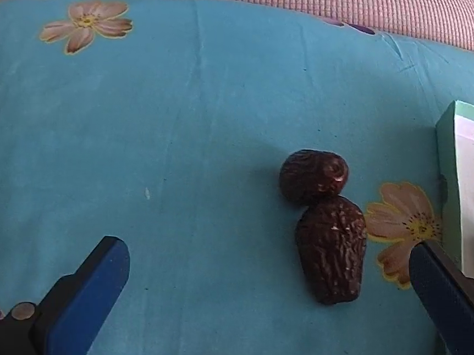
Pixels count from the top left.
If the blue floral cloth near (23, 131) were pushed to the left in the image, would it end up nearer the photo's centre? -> no
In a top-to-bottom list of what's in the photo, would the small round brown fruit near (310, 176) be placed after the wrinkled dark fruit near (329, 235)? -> no
